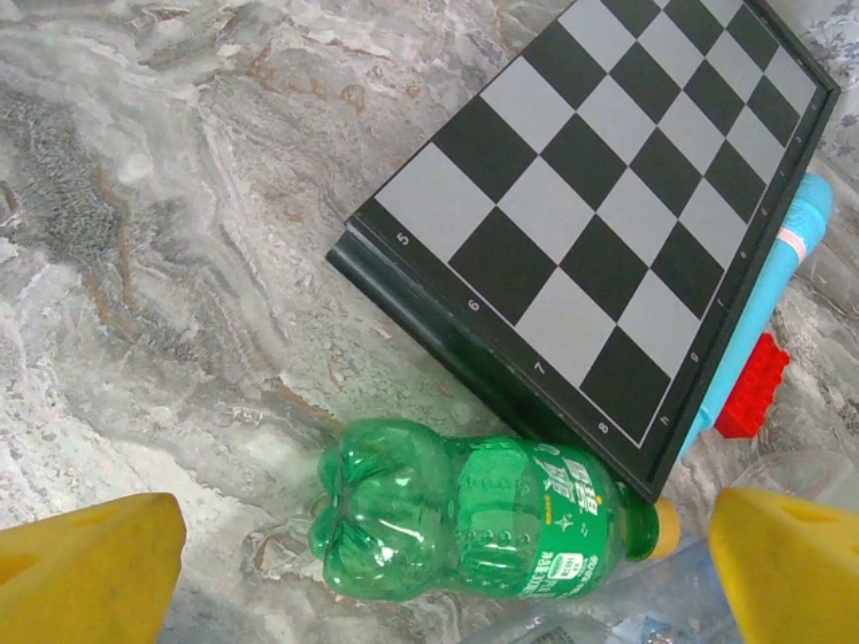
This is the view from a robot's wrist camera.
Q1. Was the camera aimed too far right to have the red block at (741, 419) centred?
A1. No

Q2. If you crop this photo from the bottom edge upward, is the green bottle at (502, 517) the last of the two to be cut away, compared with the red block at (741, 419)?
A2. No

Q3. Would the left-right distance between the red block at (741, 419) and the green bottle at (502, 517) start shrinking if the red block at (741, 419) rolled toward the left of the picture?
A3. Yes

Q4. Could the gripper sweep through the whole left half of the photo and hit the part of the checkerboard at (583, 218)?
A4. No

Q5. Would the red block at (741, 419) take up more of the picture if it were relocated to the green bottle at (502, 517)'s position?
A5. Yes

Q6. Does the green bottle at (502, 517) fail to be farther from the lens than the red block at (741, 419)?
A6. Yes

